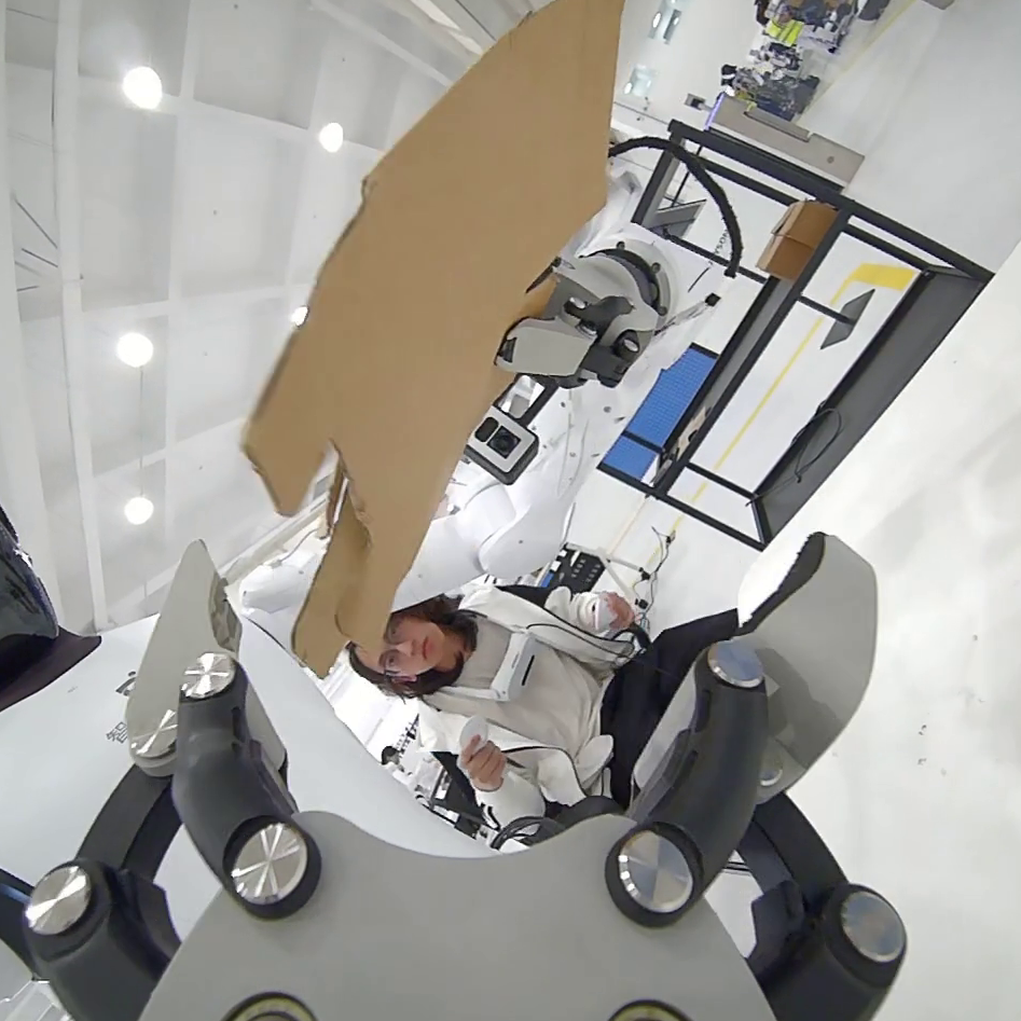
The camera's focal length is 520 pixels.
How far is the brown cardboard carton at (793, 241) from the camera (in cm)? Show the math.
True span ≈ 19.5 cm
Edges: (773, 274), (817, 202)
Apparent span = √((817 − 773)² + (274 − 202)²) = 84 px
Distance = focal length × true span / apparent span = 520 × 19.5 / 84 = 120.7 cm
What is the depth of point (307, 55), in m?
3.144
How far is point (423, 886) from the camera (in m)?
0.058
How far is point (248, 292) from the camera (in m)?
3.709
